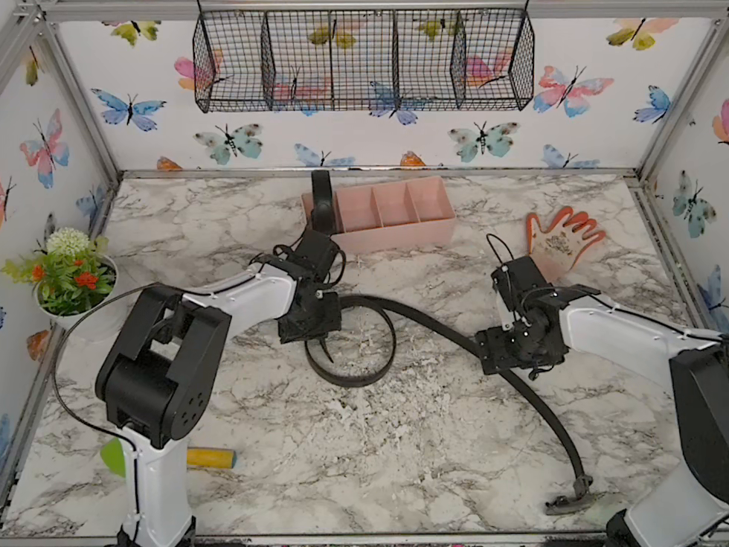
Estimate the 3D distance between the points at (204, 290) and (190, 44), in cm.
49.0
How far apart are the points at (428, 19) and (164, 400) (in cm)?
74.0
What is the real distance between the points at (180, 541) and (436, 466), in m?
0.38
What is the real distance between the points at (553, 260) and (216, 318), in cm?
74.9
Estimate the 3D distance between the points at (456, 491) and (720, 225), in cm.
70.1
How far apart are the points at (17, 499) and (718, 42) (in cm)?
136.2
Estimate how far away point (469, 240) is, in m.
1.12
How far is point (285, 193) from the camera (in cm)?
119.4
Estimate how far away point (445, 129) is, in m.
1.21
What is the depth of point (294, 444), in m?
0.87
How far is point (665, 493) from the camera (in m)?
0.59
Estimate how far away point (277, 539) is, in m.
0.79
